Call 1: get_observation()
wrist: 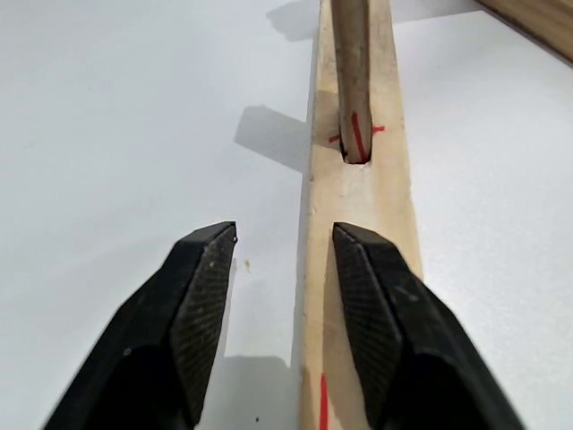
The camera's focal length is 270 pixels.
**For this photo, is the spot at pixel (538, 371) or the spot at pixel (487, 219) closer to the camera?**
spot at pixel (538, 371)

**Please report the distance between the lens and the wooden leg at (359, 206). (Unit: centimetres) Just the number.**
10.1

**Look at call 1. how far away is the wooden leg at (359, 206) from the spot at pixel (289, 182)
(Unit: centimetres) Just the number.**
3.8

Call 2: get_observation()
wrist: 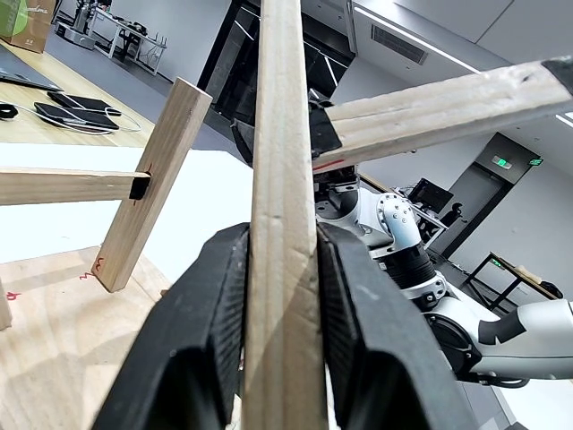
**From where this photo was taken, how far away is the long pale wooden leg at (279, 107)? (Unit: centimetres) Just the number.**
10.2

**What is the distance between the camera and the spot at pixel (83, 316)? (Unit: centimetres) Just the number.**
23.9

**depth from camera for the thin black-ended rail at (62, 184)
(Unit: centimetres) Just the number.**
19.3

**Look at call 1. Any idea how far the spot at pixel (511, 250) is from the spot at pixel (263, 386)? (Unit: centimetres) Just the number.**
10.2

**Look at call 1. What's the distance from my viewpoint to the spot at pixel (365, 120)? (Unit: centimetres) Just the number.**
10.0

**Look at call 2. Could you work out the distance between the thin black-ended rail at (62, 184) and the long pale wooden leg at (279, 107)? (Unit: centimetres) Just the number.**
18.2

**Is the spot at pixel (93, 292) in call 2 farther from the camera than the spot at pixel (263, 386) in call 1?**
Yep

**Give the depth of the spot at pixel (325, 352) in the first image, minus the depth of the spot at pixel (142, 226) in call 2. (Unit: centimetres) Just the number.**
-18.6

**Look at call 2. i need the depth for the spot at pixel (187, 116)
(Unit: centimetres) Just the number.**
23.3

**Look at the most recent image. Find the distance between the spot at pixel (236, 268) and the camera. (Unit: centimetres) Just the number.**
6.9

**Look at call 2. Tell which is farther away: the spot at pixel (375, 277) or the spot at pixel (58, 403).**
spot at pixel (58, 403)

